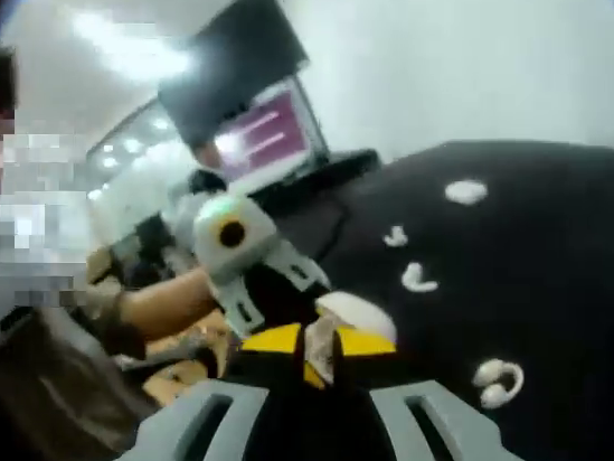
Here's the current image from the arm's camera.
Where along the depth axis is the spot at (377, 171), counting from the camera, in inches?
25.9 in
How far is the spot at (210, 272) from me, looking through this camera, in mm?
195 mm
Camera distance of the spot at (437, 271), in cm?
18.8 cm
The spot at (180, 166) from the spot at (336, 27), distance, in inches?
91.9 in
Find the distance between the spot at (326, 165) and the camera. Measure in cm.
135.6 cm
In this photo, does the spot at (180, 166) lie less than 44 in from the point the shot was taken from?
nope
